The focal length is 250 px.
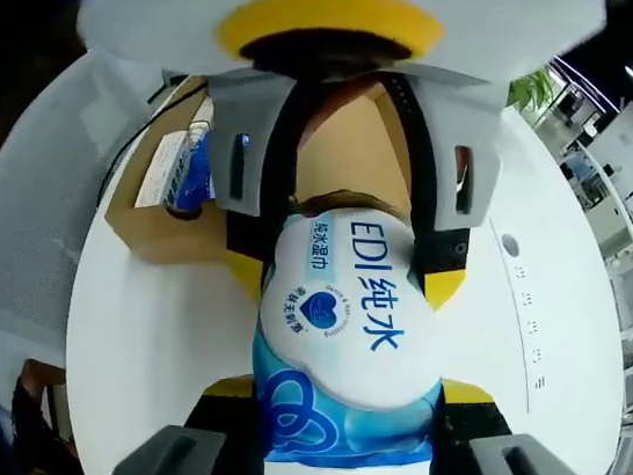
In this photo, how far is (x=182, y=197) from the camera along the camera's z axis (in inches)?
7.15

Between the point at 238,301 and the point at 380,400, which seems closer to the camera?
the point at 380,400

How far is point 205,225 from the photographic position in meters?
0.17

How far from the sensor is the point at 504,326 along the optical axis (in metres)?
0.22

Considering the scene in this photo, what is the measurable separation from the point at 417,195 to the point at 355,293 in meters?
0.04

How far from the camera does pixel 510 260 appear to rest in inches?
10.59

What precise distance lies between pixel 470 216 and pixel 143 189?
23.5 centimetres

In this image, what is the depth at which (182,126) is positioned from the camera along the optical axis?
0.880 ft

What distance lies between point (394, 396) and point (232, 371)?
0.15m

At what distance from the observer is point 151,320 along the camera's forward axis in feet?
0.59

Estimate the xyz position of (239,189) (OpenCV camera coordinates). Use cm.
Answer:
(-3.3, -2.1, 10.1)

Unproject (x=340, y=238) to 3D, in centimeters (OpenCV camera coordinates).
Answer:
(1.1, 0.0, 11.2)

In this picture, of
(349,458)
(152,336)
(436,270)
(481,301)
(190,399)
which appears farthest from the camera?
(481,301)

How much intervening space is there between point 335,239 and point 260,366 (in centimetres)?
6.4

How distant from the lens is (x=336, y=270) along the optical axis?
9.9cm

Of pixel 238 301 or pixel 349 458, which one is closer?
pixel 349 458

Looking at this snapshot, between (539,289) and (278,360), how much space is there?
39.4 centimetres

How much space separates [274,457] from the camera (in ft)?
0.22

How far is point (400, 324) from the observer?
3.27 inches

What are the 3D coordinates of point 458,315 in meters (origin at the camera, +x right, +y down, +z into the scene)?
(0.149, 0.081, 0.218)

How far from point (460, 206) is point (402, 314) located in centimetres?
4.7

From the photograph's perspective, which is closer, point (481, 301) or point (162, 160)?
point (162, 160)

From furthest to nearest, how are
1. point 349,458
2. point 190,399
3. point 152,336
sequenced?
point 152,336, point 190,399, point 349,458
